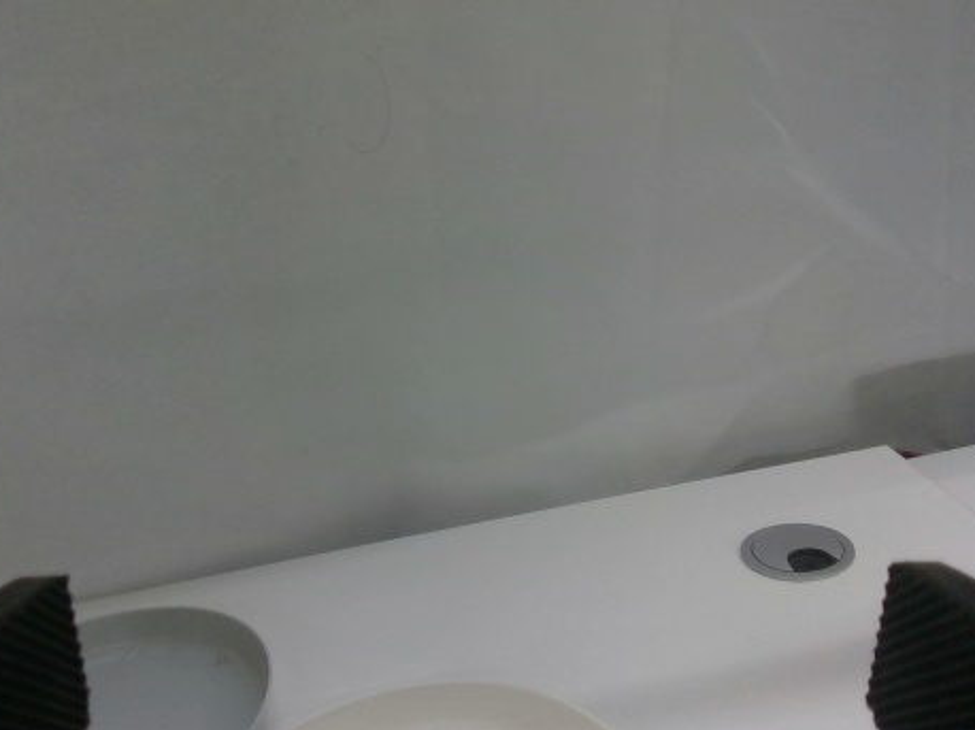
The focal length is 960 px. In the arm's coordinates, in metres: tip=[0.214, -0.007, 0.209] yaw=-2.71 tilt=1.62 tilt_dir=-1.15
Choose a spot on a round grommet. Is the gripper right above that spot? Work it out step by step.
Round grommet: pixel (799, 554)
Spot straight below the gripper: below the image
Offset right in the image ~ 0.157 m
Offset up in the image ~ 0.367 m
Image right, in the arm's axes = (cos(yaw), sin(yaw)) = (cos(-2.71), sin(-2.71)) = (-0.908, -0.418)
Image up, in the arm's axes = (-sin(yaw), cos(yaw)) = (0.418, -0.908)
Move = offset right * image right + offset up * image up = 0.157 * (-0.908, -0.418) + 0.367 * (0.418, -0.908) = (0.011, -0.399) m
Target = tip + move = (0.214, -0.007) + (0.011, -0.399) = (0.225, -0.406) m
Length of the move = sqrt(0.011**2 + (-0.399)**2) = 0.399 m
Lined up (within 0.02 m)? 0.399 >= 0.02, so no
